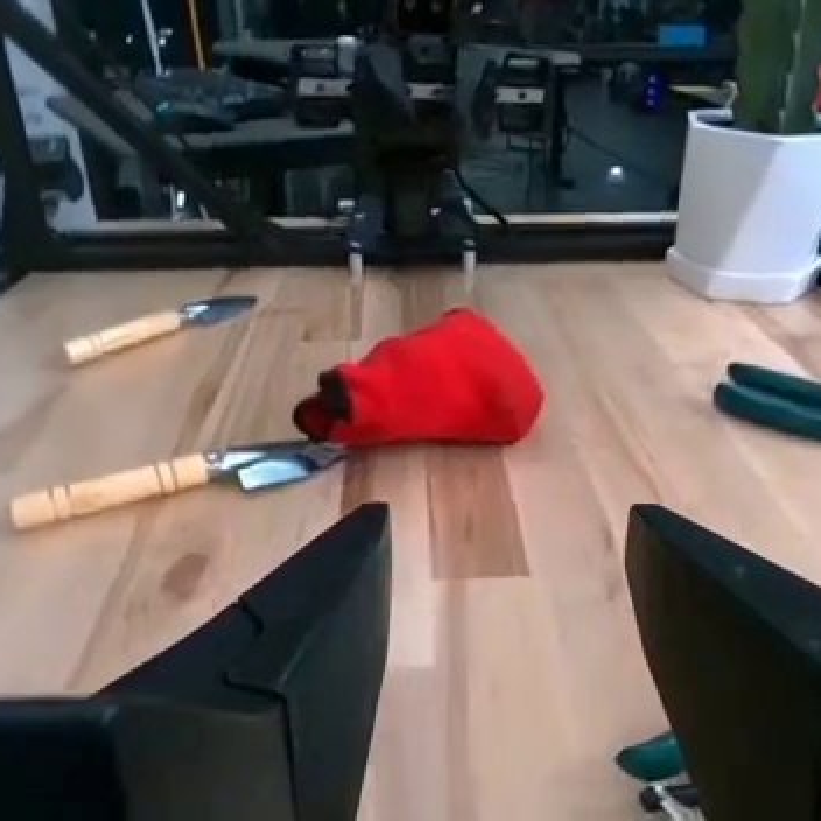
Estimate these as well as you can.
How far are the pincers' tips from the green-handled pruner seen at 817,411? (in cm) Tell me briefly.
Looks like 38.7 centimetres.
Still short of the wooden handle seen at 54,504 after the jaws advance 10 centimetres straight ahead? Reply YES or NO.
YES
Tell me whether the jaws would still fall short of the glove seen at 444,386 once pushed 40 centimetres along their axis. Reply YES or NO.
NO
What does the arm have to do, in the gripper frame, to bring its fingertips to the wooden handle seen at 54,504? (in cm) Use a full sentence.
It's 20.4 centimetres left, 12.0 centimetres down and 22.7 centimetres forward in the gripper's frame.
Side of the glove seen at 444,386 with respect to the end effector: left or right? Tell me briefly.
Pretty sure it's left.
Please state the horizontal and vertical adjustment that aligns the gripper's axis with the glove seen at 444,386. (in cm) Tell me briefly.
Move 1.5 centimetres left and 8.1 centimetres down.
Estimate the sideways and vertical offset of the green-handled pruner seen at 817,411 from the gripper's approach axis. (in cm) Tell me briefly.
It's 20.3 centimetres right and 10.5 centimetres down.
